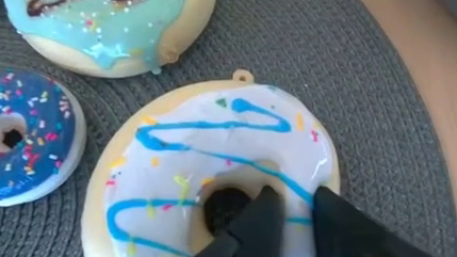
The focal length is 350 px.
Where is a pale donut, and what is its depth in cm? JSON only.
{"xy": [105, 37], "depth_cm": 11.6}
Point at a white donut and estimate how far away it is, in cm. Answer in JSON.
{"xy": [226, 133], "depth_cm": 10.1}
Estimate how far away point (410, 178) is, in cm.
12.7
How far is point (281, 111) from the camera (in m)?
0.104
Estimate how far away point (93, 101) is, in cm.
13.5
